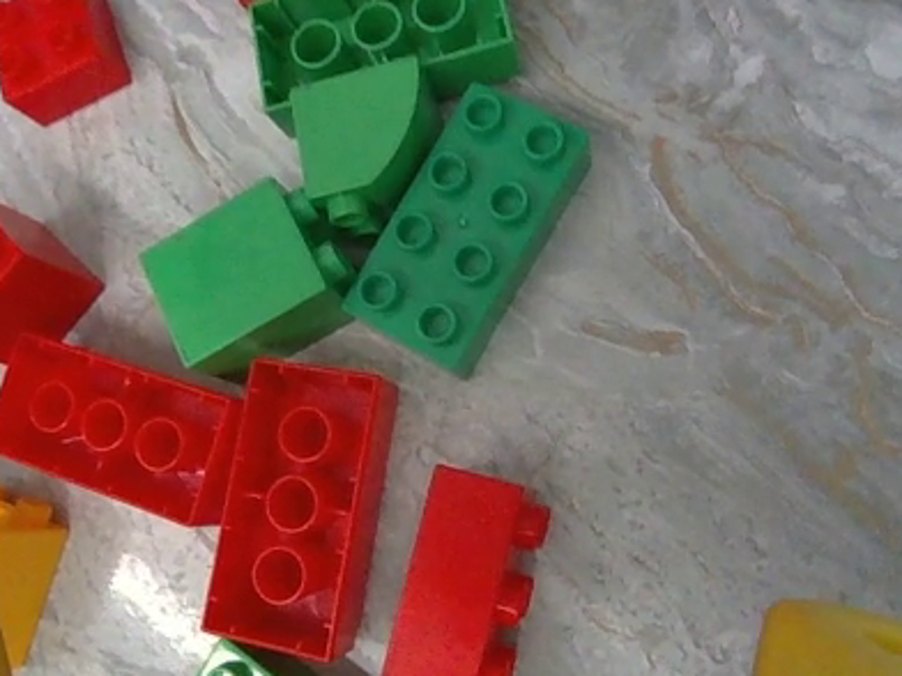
If the robot must leave behind whichever item appears nearer the bottom of the photo, which of the green lego at x=454, y=254 or the green brick at x=429, y=3 does it take?
A: the green brick
B: the green lego
Answer:
A
Trimming the image upward from its lower edge, which of the green lego at x=454, y=254 or the green brick at x=429, y=3 is the last to be trimmed off?
A: the green brick
B: the green lego
Answer:
A
